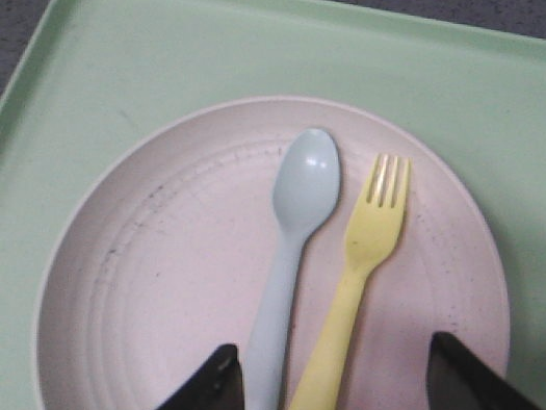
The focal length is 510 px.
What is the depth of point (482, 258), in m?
0.22
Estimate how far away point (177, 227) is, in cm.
25.2
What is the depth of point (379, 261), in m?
0.24
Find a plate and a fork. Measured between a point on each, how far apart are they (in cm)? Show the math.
Plate: pixel (158, 275), depth ≈ 24.5 cm
Fork: pixel (375, 223), depth ≈ 24.6 cm
Gap in the image plane ≈ 10.7 cm
Depth gap = 24.6 - 24.5 = 0.1 cm
Distance = √(gap in the image plane² + depth gap²) = √(10.7² + 0.1²) = 10.7 cm
